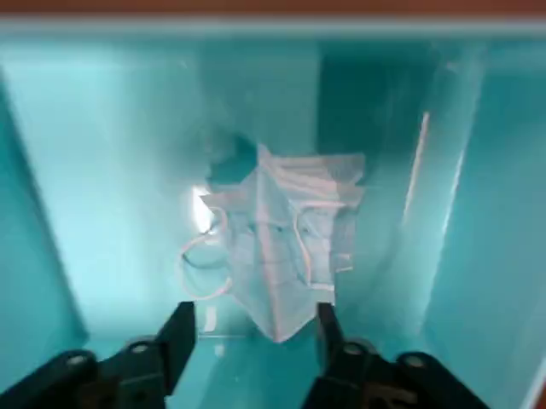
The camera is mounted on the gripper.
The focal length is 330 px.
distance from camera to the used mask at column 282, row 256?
about 8.4 inches
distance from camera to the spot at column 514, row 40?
about 6.0 inches
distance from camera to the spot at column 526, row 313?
about 7.1 inches
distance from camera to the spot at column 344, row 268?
about 10.2 inches
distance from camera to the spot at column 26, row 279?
about 8.8 inches
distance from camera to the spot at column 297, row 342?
about 11.1 inches
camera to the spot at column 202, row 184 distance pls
about 8.9 inches
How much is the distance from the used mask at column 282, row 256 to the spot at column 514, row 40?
about 6.5 inches
